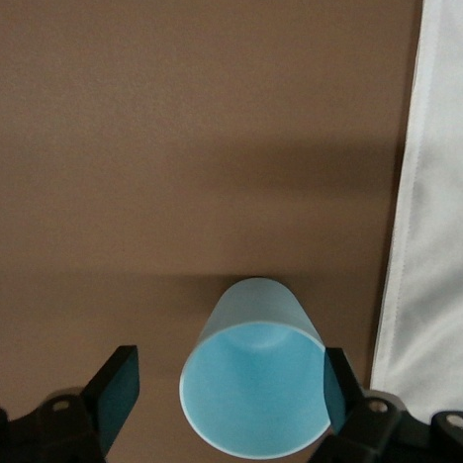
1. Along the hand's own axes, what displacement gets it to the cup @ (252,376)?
0.9 cm right / 3.9 cm down / 7.9 cm forward
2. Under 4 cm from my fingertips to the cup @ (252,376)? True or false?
False
